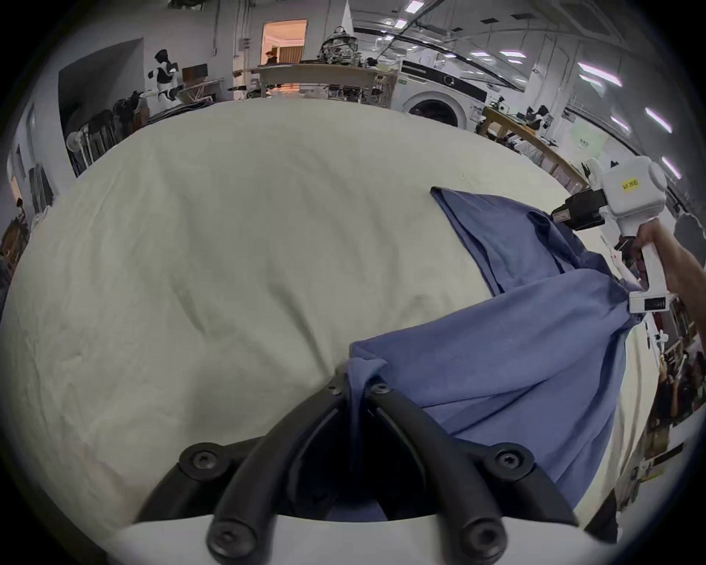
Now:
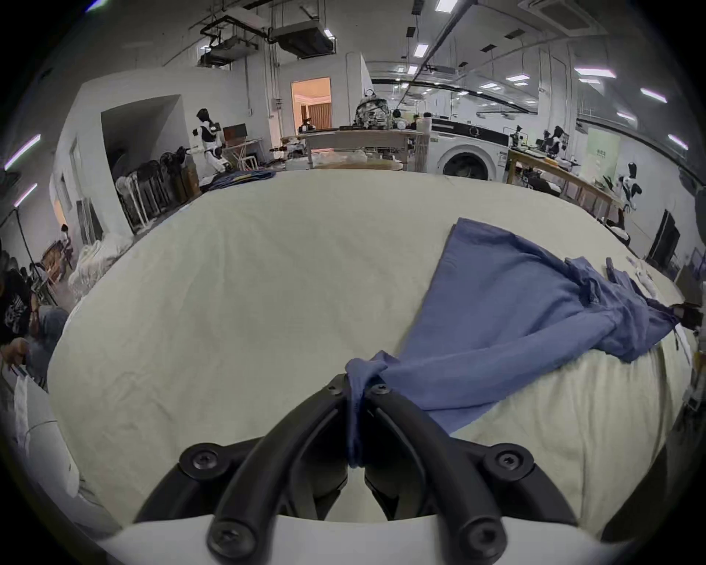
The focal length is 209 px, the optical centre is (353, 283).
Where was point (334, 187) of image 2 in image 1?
[264, 108]
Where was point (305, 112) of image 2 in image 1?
[275, 53]
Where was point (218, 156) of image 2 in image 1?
[173, 97]
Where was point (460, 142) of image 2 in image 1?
[431, 88]
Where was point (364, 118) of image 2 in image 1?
[329, 54]
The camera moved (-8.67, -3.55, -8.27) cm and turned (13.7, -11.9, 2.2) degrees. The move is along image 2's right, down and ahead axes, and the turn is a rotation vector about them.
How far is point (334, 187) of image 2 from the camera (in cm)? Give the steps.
In image 1: (264, 108)
Lens distortion: too large to triangulate
Depth by eye ≈ 58.5 cm
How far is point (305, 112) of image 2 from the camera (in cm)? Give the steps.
In image 1: (275, 53)
Lens distortion: too large to triangulate
Depth by eye ≈ 469.8 cm
